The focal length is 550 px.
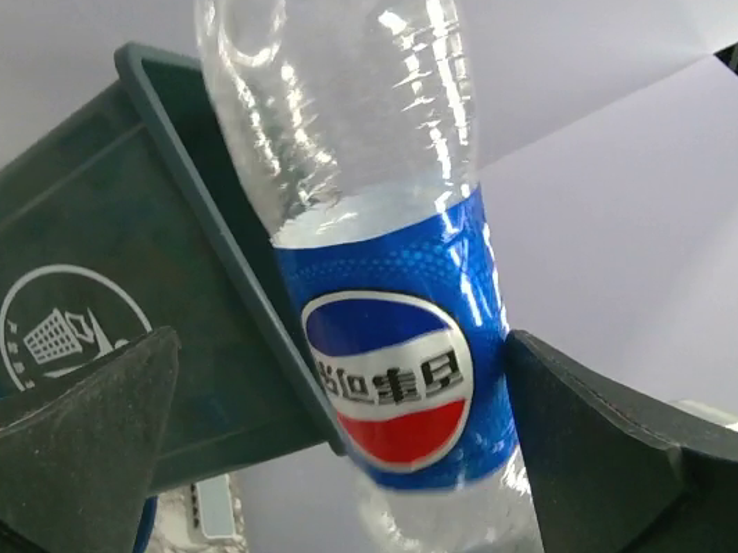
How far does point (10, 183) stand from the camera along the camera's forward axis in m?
0.373

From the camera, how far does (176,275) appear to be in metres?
0.359

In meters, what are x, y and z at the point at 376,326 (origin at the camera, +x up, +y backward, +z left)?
(-0.012, -0.136, -0.002)

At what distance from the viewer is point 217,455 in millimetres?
395

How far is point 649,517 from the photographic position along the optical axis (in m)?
0.074

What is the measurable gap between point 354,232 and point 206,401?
288 millimetres

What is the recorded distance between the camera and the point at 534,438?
0.123m

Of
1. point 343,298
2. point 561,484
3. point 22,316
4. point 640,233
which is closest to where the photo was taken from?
point 561,484

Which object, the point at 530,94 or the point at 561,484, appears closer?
the point at 561,484

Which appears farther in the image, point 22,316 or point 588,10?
point 588,10

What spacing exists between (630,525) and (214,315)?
1.035ft

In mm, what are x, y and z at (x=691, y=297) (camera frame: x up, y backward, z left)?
(-28, -730, -434)

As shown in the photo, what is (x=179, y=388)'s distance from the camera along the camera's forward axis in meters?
0.382

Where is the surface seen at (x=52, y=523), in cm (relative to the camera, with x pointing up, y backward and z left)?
(-4.1, -8.9, 5.3)

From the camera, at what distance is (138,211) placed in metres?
0.354

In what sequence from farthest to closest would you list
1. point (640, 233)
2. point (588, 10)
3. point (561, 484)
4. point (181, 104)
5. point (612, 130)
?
point (612, 130), point (640, 233), point (588, 10), point (181, 104), point (561, 484)

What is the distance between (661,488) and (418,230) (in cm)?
7.8

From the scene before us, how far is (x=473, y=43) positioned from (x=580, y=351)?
1.443 ft

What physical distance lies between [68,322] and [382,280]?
33.4cm

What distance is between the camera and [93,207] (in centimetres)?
36.0

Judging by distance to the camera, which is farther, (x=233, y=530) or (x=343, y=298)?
(x=233, y=530)

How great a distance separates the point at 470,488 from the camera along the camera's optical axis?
0.510ft

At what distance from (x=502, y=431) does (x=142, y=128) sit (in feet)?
0.969
